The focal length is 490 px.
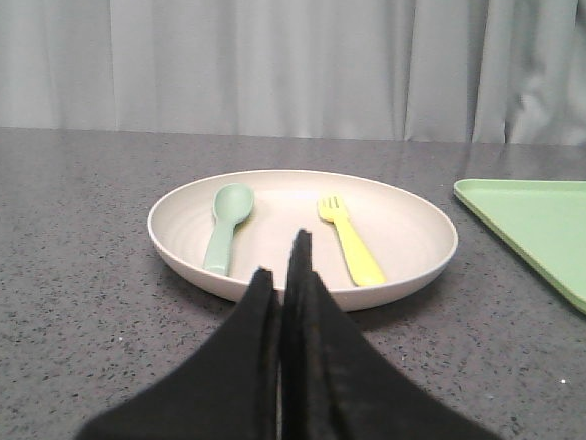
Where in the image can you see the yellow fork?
(351, 244)

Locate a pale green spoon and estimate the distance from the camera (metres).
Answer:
(225,224), 0.384 metres

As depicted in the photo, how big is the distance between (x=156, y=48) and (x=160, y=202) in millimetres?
409

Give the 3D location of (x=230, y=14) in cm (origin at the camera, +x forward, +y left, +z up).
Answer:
(69.1, 8.9, 29.4)

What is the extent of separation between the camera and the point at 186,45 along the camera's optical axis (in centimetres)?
70.3

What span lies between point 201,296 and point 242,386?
258 millimetres

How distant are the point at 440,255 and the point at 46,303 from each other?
257 millimetres

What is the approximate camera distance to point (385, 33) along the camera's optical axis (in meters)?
0.71

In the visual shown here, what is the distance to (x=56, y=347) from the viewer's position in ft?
0.88

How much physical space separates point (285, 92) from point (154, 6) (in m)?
0.22

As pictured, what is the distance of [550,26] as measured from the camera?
28.48 inches

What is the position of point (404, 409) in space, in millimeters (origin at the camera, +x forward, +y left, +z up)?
(64, -14, -24)

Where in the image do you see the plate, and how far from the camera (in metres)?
(411, 266), 0.355 metres

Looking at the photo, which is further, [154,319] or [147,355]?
[154,319]

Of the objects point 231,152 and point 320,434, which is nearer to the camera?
point 320,434

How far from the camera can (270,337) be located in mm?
95

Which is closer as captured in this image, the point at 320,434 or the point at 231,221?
the point at 320,434

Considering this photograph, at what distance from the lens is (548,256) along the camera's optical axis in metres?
0.39

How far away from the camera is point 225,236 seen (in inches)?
14.40

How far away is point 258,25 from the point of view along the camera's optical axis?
0.70m
